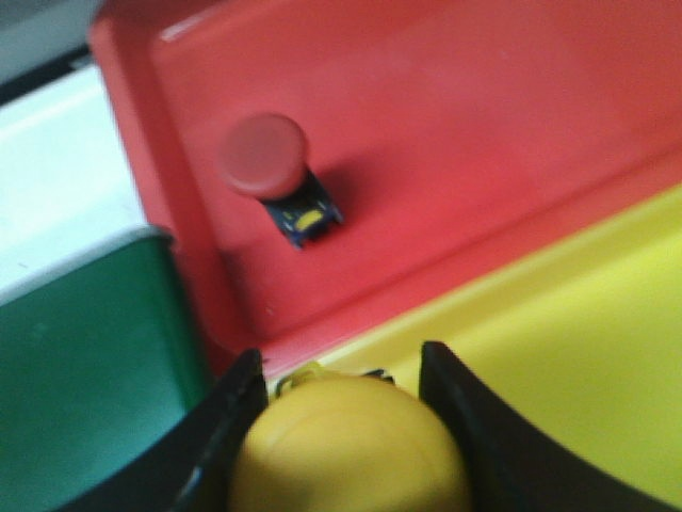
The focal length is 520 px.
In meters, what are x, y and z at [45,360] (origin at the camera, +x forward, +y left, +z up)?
(0.209, 0.115, -0.046)

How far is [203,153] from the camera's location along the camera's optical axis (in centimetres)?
30.9

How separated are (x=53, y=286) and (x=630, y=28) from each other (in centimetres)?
31.1

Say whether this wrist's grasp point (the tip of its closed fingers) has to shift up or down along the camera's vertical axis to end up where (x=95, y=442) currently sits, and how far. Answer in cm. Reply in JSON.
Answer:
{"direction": "down", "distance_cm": 4.1}

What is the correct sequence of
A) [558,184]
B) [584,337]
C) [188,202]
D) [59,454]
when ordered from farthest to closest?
[188,202], [558,184], [584,337], [59,454]

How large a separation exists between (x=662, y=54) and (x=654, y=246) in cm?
10.7

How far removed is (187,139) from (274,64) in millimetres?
71

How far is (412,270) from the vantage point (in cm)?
26.2

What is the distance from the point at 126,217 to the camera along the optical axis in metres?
0.306

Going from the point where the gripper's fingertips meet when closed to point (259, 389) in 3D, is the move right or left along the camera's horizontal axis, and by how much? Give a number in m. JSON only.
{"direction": "left", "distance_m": 0.017}

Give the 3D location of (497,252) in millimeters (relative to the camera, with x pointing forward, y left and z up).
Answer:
(228, -69, -4)

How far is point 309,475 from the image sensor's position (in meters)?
0.081

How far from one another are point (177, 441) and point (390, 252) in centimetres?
19.9

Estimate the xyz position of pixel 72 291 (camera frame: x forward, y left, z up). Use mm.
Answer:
(216, 108, -20)

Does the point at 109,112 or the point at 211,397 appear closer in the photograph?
the point at 211,397

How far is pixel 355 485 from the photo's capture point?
79 mm

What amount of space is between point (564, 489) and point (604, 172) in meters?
0.232

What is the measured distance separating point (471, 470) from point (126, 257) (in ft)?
0.584

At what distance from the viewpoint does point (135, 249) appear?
218mm

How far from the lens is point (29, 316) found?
0.216 metres

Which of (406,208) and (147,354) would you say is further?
(406,208)

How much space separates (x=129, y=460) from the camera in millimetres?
192

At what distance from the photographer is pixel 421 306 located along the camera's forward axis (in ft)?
0.746

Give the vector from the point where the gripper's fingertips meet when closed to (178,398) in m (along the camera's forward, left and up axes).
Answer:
(0.080, 0.062, -0.026)

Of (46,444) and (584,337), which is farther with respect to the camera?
(584,337)

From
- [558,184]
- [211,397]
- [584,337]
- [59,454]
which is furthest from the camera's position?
[558,184]

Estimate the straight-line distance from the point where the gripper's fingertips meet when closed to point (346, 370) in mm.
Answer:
123
